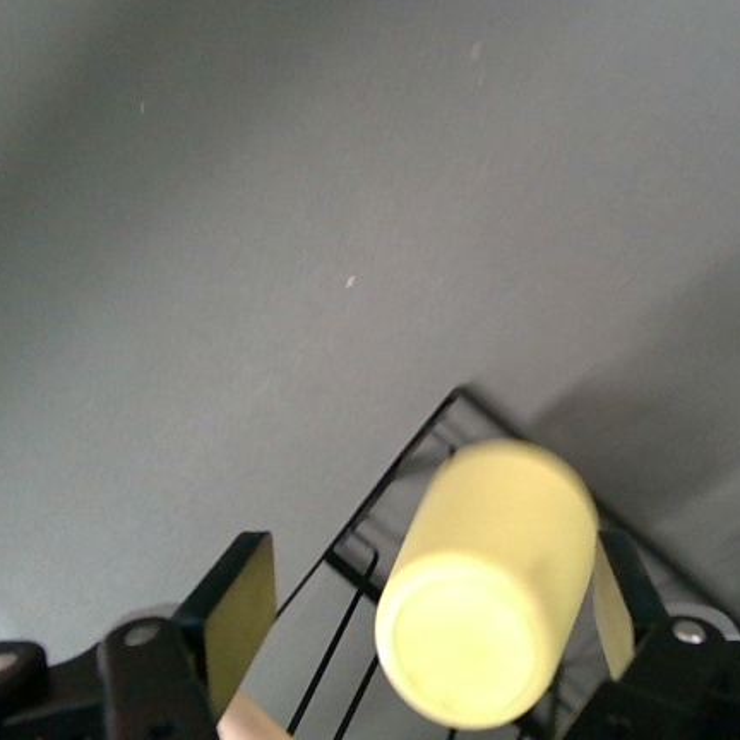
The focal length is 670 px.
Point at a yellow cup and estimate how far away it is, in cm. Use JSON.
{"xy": [483, 593], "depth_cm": 19.0}
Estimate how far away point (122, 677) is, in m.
0.098
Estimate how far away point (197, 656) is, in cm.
11.5
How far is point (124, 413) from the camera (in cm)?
39.1
